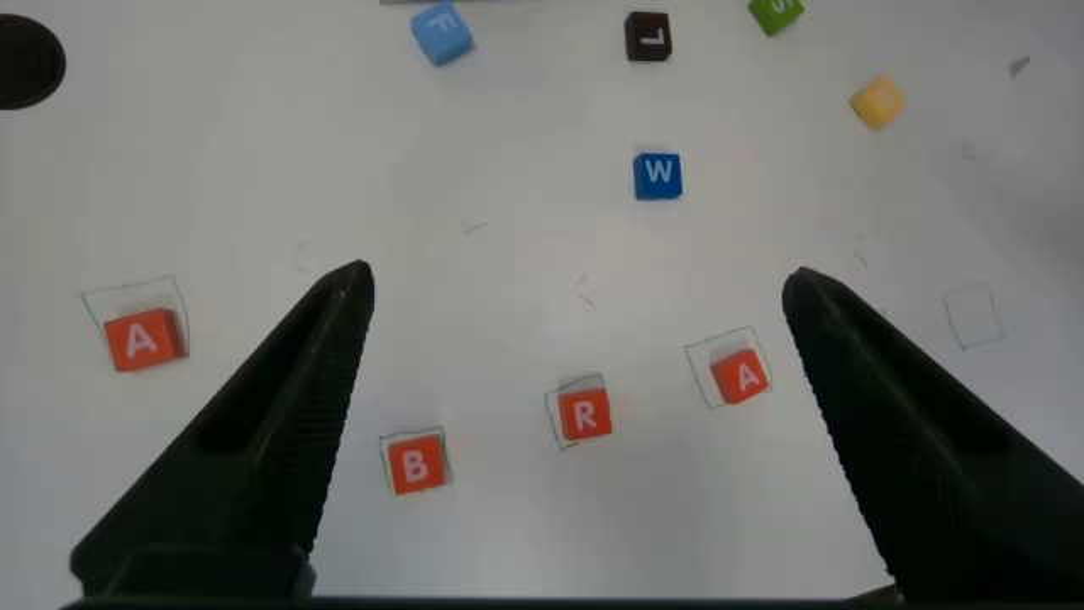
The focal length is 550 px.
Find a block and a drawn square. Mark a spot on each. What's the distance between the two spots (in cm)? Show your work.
Block: pixel (144, 332), depth ≈ 30.4 cm
Drawn square: pixel (969, 302), depth ≈ 44.3 cm
Offset in the image plane ≈ 57.6 cm
Depth offset = 44.3 - 30.4 = 13.9 cm
Straight-line distance = √(offset in the image plane² + depth offset²) = √(57.6² + 13.9²) = 59.3 cm
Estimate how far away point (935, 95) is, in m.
0.46
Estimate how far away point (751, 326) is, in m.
0.40
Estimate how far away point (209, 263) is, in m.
0.33
